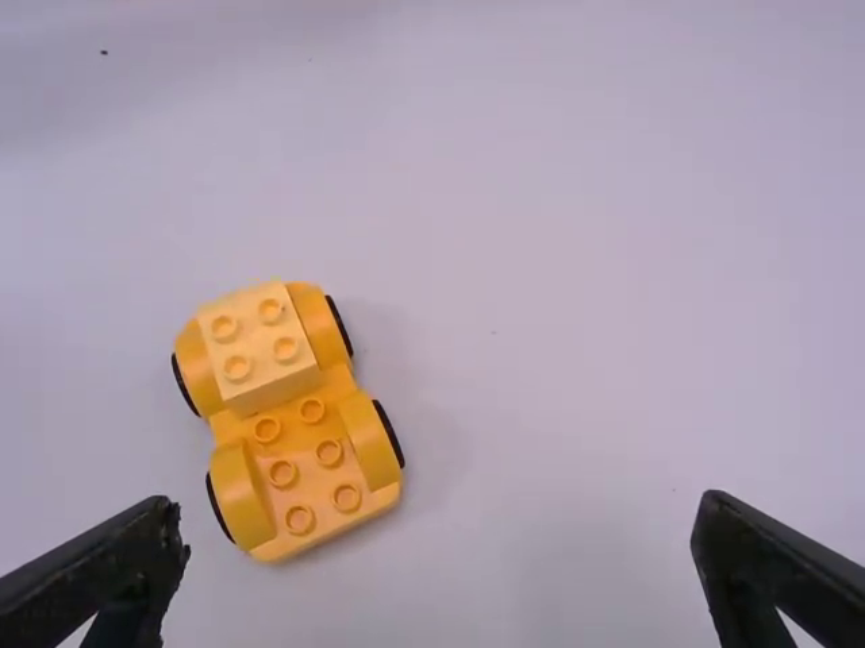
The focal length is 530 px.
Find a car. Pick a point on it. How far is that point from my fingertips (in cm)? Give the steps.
Where the fingertips would meet: at (438, 524), depth: about 9.5 cm
Car: at (310, 483), depth: about 17.1 cm
Ahead = object depth - fingertip depth = 17.1 - 9.5 = 7.6 cm
Right of the fingertips: about -4.1 cm
Down from the fingertips: about 1.5 cm
Total distance = sqrt(ahead^2 + right^2 + down^2) = sqrt(7.6^2 + (-4.1)^2 + 1.5^2) = 8.8 cm
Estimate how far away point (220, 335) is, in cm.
17.2
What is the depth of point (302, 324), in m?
0.180
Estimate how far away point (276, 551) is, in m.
0.163
